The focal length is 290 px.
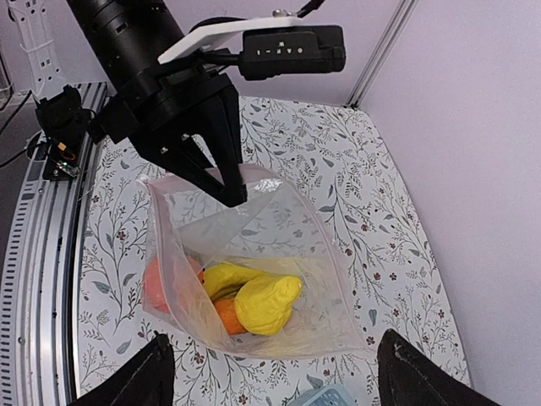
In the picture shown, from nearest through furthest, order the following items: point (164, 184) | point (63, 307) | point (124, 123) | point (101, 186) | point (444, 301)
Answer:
1. point (124, 123)
2. point (164, 184)
3. point (63, 307)
4. point (101, 186)
5. point (444, 301)

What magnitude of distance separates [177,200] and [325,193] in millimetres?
418

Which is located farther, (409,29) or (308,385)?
(409,29)

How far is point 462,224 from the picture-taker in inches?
20.42

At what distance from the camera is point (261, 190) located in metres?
0.200

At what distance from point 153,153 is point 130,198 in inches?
13.78

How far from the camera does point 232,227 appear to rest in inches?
8.87

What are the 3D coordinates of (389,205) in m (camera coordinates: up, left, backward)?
(-0.009, -0.271, -0.628)

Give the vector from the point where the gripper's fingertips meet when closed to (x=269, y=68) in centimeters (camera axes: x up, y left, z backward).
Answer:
(11.8, 0.3, -3.9)

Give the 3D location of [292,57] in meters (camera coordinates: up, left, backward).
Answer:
(0.068, -0.010, -0.124)

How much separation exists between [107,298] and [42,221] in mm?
195

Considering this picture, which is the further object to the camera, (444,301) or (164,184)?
(444,301)

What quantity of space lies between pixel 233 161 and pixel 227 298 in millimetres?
238

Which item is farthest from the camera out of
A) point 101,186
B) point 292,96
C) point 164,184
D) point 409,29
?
point 292,96

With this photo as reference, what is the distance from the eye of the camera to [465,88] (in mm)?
481

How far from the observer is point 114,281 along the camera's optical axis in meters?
0.391

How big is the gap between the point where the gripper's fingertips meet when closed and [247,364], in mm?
343

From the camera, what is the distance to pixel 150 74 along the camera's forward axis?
0.119 meters

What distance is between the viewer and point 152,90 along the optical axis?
0.120 metres

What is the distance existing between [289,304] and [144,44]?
10.91 inches

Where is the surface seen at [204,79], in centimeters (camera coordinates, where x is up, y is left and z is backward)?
(7.0, 3.9, -15.4)

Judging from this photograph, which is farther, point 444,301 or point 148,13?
point 444,301

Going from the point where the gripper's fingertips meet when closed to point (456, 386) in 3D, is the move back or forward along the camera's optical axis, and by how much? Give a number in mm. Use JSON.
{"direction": "back", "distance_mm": 41}

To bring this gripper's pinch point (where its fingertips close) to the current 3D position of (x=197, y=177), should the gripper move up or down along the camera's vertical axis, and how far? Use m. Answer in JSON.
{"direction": "up", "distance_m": 0.069}

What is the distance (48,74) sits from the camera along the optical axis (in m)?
0.335

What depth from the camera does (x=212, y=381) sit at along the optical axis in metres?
0.351

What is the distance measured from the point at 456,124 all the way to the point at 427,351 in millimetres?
470
